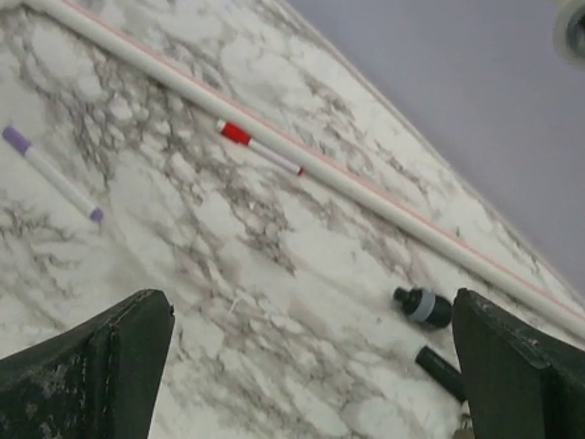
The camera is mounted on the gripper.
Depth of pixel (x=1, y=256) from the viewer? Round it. 45 cm
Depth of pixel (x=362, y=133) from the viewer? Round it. 71 cm
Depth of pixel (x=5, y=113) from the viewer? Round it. 52 cm
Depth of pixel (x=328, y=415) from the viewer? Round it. 47 cm
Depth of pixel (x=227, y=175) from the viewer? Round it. 58 cm
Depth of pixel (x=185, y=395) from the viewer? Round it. 44 cm
